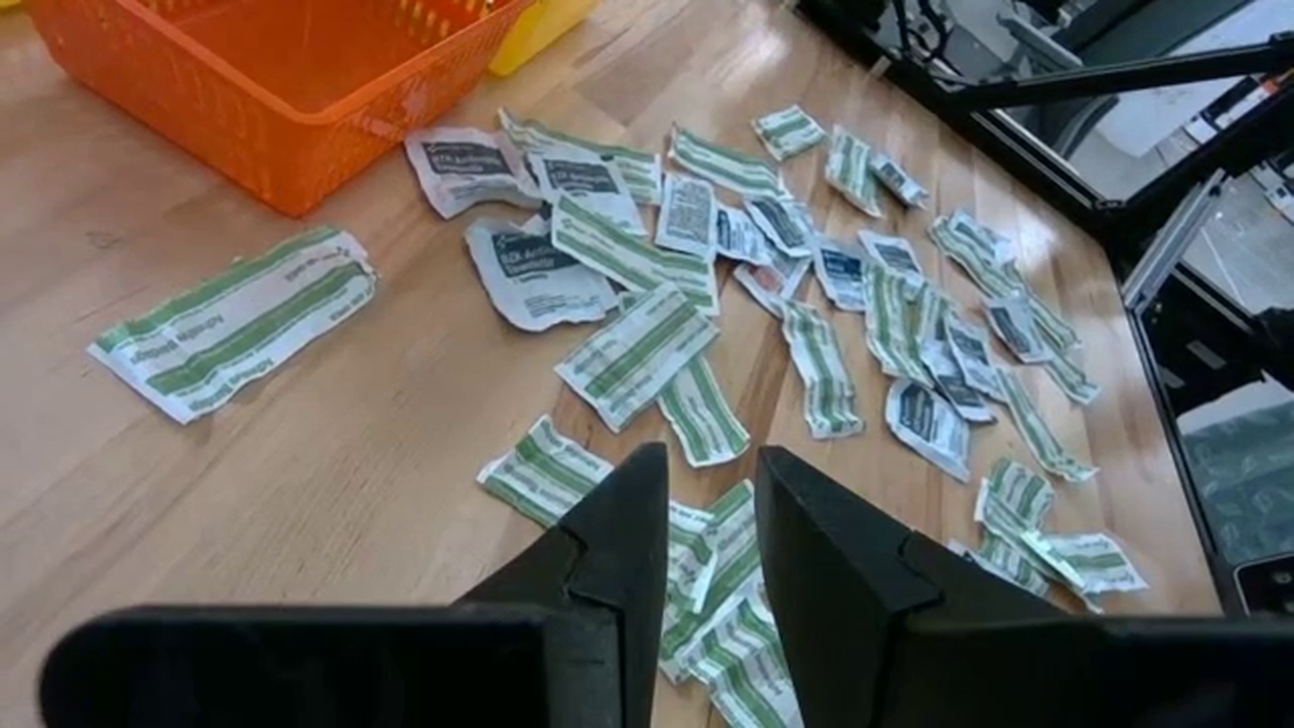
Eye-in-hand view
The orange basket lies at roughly 18.5 centimeters from the camera.
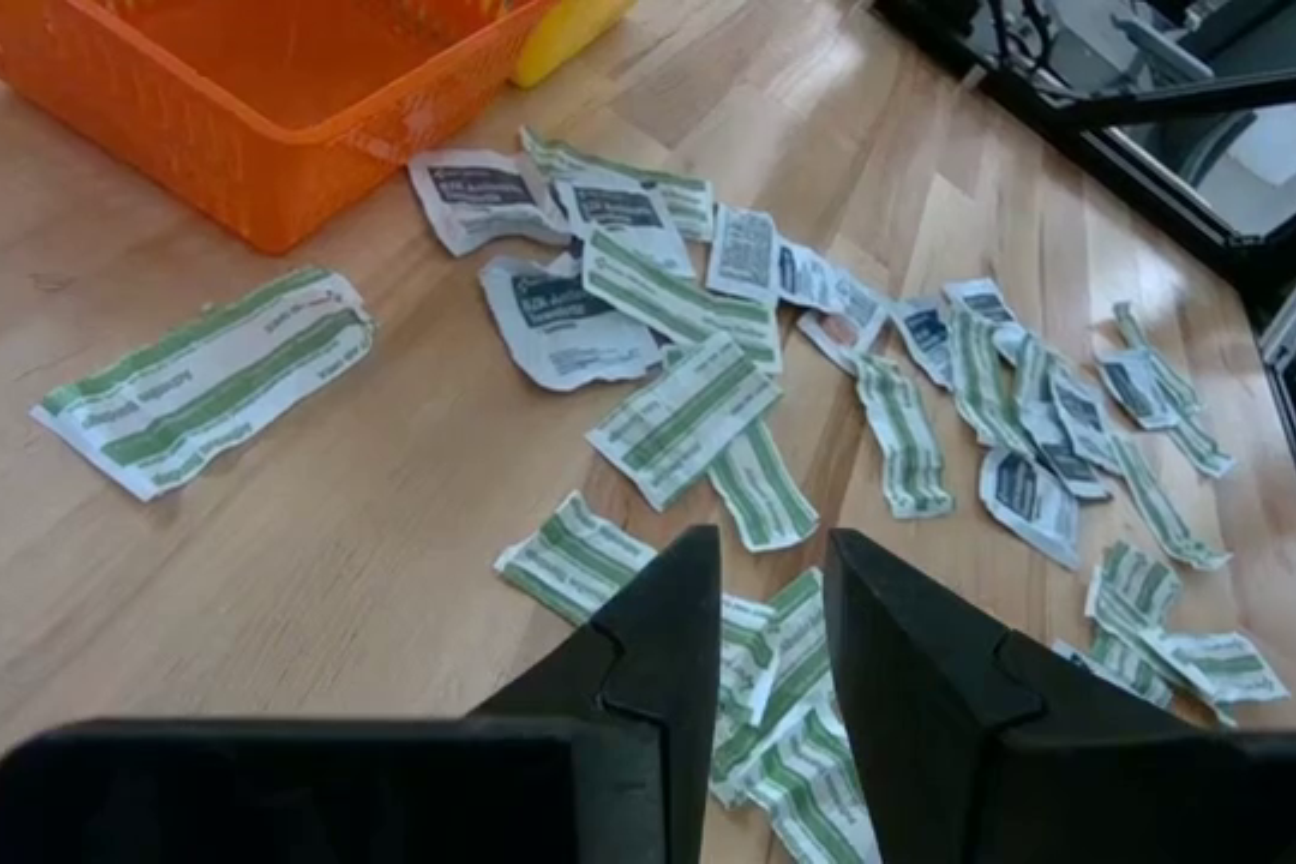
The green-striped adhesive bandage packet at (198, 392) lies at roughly 20.1 centimeters from the camera.
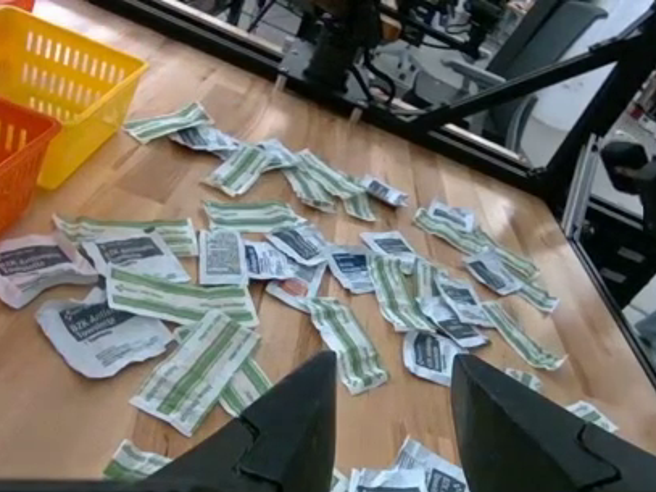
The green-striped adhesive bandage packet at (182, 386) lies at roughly 27.3 centimeters from the camera.
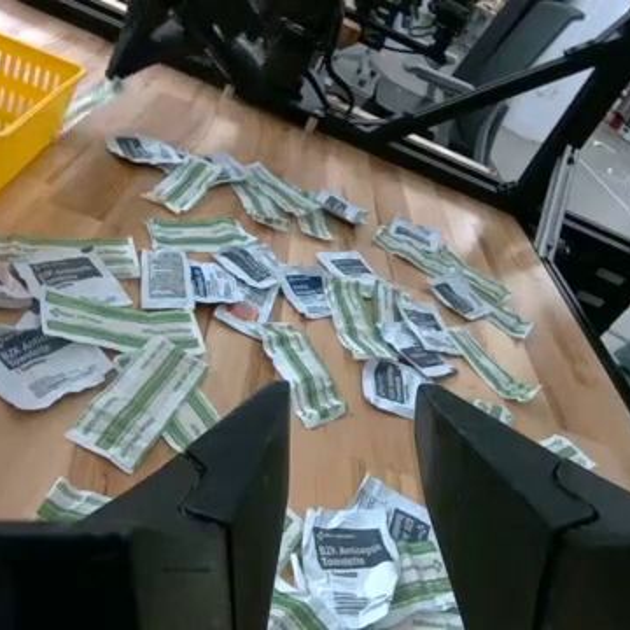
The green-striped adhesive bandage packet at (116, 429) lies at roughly 26.7 centimeters from the camera.
